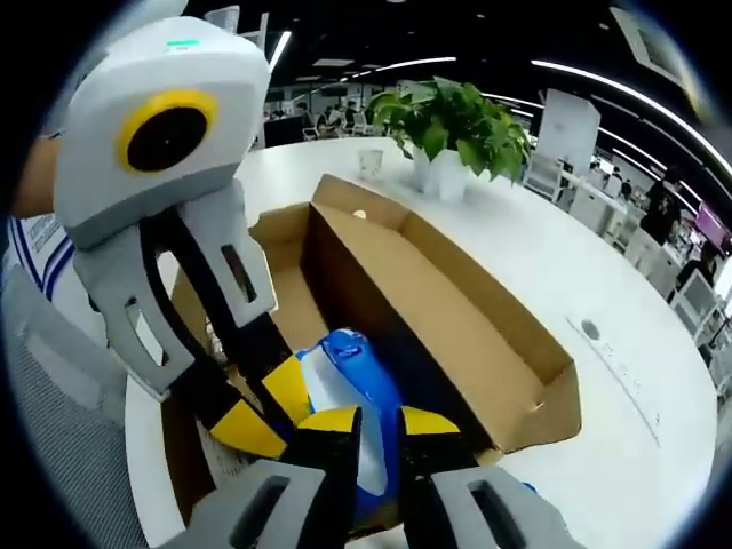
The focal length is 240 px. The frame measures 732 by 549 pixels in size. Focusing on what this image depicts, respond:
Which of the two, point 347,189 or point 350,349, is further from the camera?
point 347,189

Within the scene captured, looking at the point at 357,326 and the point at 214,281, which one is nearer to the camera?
the point at 214,281

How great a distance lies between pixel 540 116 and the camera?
3168 mm

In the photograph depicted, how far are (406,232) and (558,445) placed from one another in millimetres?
335

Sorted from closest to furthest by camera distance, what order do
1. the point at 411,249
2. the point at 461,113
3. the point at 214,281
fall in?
the point at 214,281
the point at 411,249
the point at 461,113

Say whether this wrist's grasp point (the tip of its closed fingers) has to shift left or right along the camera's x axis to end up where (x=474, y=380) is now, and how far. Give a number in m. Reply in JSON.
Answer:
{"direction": "right", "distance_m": 0.044}

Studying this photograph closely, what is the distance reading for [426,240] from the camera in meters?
0.319

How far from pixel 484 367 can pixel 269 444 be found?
0.135m

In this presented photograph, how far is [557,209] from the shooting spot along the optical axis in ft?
2.194

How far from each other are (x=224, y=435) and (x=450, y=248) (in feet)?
0.953

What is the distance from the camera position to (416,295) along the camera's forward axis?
0.186m

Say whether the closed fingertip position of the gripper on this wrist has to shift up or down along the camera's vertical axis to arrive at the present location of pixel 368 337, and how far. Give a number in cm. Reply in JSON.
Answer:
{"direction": "up", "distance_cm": 2.2}

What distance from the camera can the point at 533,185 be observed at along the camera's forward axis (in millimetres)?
2310

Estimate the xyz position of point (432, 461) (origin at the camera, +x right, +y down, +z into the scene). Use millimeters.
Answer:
(17, 52, 61)

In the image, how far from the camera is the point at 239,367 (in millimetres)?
92

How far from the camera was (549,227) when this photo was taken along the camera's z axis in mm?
515

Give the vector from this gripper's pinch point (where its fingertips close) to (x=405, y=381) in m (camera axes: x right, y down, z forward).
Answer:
(0.007, -0.001, 0.017)

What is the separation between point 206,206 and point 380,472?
0.486ft

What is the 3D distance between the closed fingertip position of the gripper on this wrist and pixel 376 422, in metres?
0.020

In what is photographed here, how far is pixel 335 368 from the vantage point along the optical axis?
5.63 inches

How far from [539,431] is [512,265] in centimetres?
32.7

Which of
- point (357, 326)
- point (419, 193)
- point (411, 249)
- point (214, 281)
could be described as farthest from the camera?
point (419, 193)

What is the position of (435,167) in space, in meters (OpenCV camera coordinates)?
(0.131, -0.286, 0.481)

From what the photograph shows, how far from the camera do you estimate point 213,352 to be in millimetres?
183

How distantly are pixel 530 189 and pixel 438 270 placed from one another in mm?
3040

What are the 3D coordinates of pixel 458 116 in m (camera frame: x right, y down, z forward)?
(0.160, -0.352, 0.363)

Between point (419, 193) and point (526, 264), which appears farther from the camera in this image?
point (419, 193)
